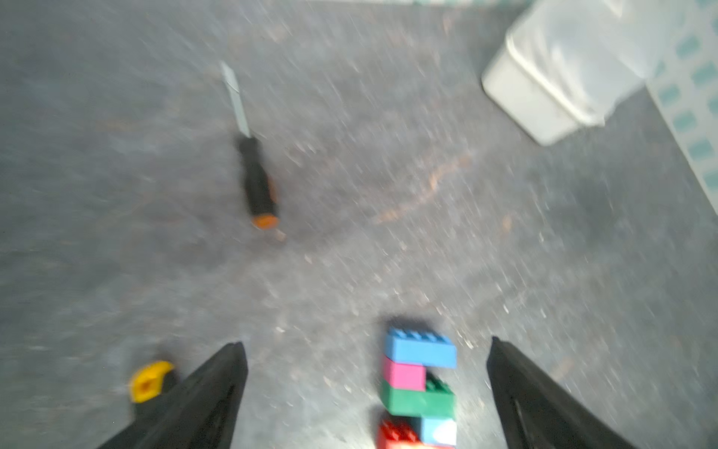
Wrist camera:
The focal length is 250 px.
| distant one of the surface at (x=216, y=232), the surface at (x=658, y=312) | The surface at (x=658, y=312). |
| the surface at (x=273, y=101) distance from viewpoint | 32.2 centimeters. |
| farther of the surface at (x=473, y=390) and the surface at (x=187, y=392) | The surface at (x=473, y=390). |
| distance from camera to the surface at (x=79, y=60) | 28.8 centimeters. |
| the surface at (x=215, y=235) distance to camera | 26.4 centimeters. |
